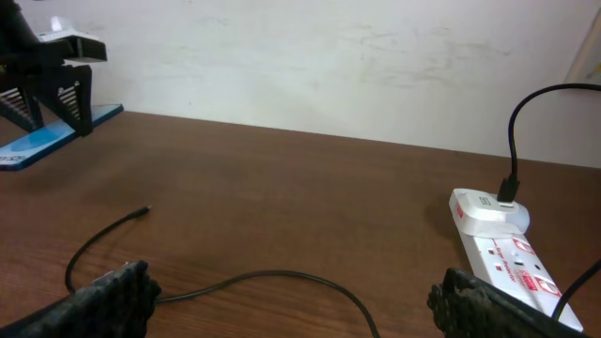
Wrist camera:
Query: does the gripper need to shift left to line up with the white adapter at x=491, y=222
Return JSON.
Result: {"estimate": false}
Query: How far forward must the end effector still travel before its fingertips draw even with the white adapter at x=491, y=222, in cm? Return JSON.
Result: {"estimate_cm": 20.1}
